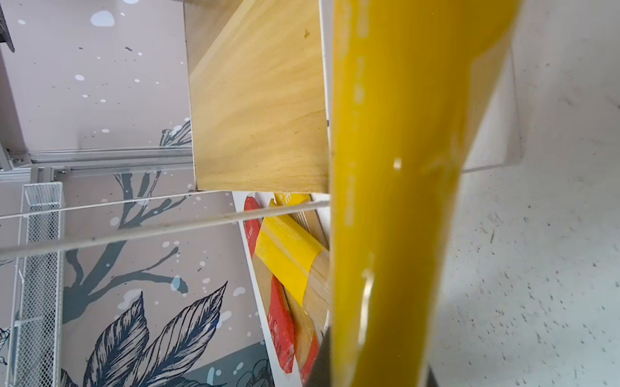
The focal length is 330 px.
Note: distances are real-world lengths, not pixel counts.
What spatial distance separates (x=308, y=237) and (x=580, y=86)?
1.163 feet

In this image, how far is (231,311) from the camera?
818 millimetres

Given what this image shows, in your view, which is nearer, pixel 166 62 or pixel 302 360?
pixel 302 360

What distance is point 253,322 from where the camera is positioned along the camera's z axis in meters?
0.823

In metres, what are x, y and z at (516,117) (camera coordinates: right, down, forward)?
(0.150, -0.051, 0.212)

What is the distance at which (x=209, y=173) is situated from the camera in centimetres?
34.0

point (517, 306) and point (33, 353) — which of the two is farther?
point (33, 353)

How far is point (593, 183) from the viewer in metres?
0.176

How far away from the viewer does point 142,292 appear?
78.2cm

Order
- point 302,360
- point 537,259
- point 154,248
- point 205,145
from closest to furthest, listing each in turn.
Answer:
1. point 537,259
2. point 205,145
3. point 302,360
4. point 154,248

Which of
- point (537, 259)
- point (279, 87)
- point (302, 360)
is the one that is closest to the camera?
point (279, 87)

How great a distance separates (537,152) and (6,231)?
2.989ft

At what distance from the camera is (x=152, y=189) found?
883mm

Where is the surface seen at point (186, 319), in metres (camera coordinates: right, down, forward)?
(-0.248, 0.242, 0.784)

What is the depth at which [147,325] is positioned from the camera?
2.490 feet

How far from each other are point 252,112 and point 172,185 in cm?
74.6

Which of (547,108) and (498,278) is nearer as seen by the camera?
(547,108)

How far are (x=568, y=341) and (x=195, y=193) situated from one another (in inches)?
33.46

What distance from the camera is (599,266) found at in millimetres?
180

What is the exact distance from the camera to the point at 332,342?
0.073 metres

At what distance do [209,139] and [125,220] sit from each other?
0.599 meters

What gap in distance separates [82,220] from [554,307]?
0.873 m

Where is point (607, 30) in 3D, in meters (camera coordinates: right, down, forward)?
(0.174, -0.089, 0.156)
